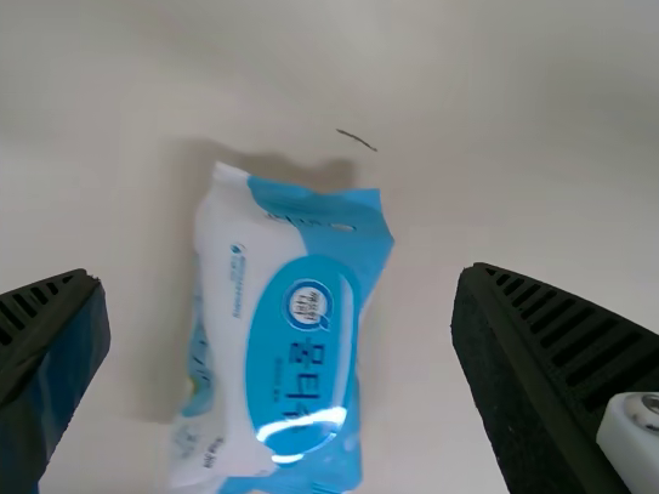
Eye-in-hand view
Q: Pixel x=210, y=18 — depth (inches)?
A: 8.3 inches
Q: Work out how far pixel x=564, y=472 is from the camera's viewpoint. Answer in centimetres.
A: 6.6 centimetres
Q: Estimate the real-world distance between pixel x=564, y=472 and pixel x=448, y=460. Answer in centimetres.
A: 23.6 centimetres
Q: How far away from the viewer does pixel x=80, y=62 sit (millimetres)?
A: 193 millimetres
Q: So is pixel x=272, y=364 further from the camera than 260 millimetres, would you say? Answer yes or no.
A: No
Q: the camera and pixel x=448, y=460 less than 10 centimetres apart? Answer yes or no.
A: No
